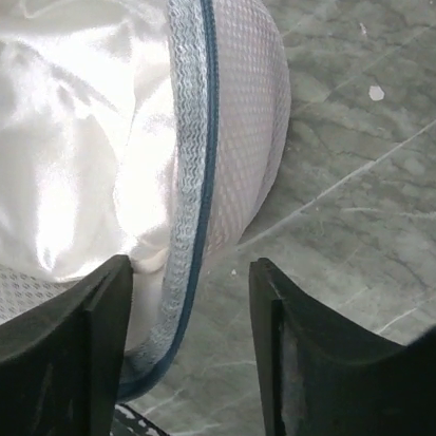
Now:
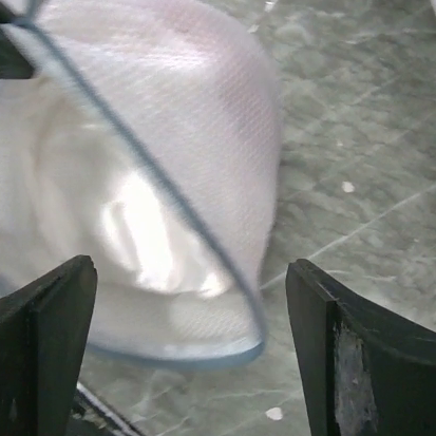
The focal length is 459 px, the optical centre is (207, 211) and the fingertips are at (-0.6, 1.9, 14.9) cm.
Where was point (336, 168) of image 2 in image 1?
[359, 67]
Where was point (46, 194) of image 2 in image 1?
out of view
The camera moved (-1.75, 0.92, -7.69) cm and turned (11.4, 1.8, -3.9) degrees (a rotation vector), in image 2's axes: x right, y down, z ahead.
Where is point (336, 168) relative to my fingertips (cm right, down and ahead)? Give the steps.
In image 1: (359, 67)
Lens distortion: small
Corrected for the turn = (359, 67) rotated by (-11.4, -1.8, 3.9) degrees = (344, 173)
Disparity in x = 344 - 336 = 8 px, too small to triangulate
Estimated depth ~ 30.5 cm
Right of the camera = (x - centre x) * depth / focal length = (336 - 207) * 30.5 / 459 = 8.6 cm
Down from the camera = (y - centre y) * depth / focal length = (168 - 211) * 30.5 / 459 = -2.9 cm
Offset = (right, down, depth) - fingertips = (8.6, -2.9, 30.5) - (-0.6, 1.9, 14.9) = (9.2, -4.8, 15.6) cm
Would closing now pinch that exact spot? no
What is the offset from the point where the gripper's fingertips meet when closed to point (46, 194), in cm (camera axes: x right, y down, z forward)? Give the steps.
In image 1: out of view, so can't triangulate
Estimated depth ~ 24.4 cm
Right of the camera = (x - centre x) * depth / focal length = (46 - 207) * 24.4 / 459 = -8.6 cm
Down from the camera = (y - centre y) * depth / focal length = (194 - 211) * 24.4 / 459 = -0.9 cm
Offset = (right, down, depth) - fingertips = (-8.6, -0.9, 24.4) - (-0.6, 1.9, 14.9) = (-8.0, -2.8, 9.5) cm
Would closing now pinch that exact spot? no
